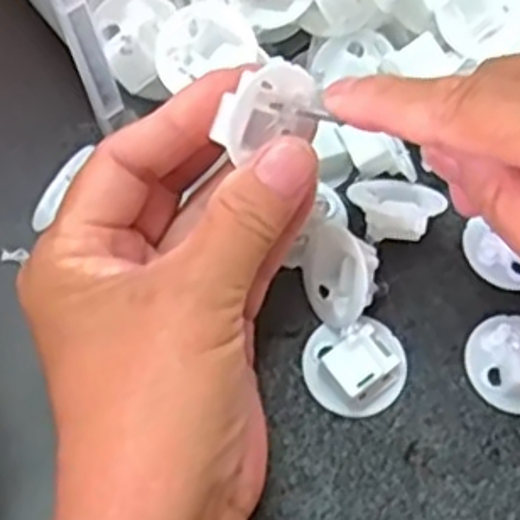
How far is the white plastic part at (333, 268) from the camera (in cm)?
30.5
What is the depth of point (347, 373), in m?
0.292
